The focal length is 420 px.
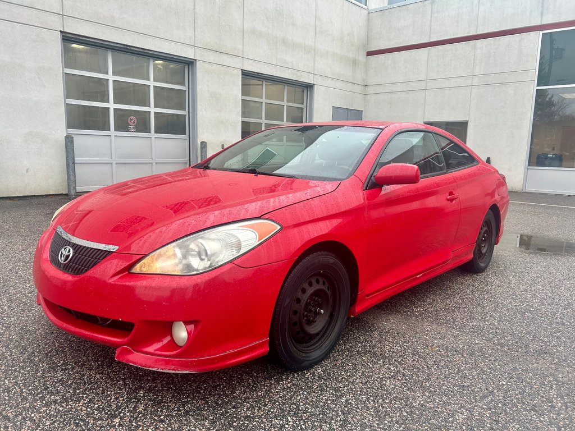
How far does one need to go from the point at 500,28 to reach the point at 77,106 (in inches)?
483

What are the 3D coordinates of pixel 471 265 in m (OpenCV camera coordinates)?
(1.88, 0.51, 4.29)

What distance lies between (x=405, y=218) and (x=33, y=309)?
2759 mm

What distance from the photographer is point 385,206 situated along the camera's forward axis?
278cm

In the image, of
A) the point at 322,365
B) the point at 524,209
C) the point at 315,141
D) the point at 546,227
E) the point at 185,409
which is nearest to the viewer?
the point at 185,409

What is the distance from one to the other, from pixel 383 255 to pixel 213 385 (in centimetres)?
134

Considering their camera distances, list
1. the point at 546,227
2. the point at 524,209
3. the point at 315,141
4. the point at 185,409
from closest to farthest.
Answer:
the point at 185,409 < the point at 315,141 < the point at 546,227 < the point at 524,209

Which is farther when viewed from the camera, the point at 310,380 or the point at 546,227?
the point at 546,227

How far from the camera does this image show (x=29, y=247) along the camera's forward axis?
4.82 m

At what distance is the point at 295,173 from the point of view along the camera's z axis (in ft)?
9.43

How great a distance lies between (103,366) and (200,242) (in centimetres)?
101

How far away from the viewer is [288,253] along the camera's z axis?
212cm

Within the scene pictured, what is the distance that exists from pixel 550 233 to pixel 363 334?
18.0ft

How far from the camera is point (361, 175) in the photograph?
2.74m

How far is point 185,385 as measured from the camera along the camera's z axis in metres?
2.21

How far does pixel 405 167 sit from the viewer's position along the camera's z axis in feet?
8.83

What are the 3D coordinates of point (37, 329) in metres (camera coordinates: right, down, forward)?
(-1.65, 0.75, 2.78)

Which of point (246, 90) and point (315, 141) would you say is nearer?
point (315, 141)

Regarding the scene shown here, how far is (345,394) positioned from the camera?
7.16 feet

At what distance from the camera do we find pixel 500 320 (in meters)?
3.23

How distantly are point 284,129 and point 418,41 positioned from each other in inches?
502

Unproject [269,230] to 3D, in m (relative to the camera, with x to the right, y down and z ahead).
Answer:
(-0.09, 0.08, 2.10)

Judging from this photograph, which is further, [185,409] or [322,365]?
[322,365]
